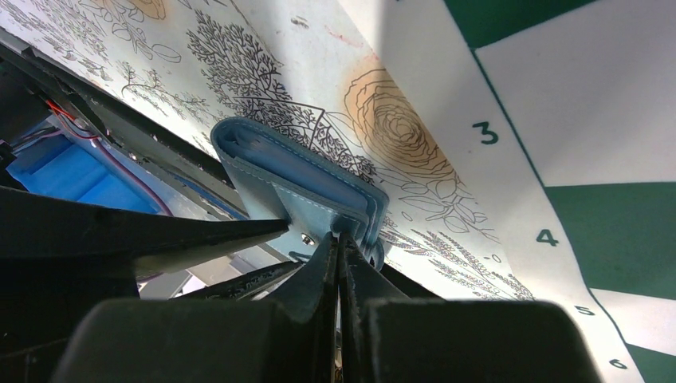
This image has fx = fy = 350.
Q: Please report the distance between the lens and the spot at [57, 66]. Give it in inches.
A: Roughly 10.8in.
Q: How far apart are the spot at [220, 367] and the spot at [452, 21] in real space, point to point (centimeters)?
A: I get 6.5cm.
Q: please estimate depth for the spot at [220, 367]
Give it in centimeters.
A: The depth is 3.0cm.
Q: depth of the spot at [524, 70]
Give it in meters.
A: Close to 0.062m.
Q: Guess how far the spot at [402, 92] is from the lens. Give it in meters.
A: I'd estimate 0.083m.
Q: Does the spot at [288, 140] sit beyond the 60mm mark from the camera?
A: Yes.
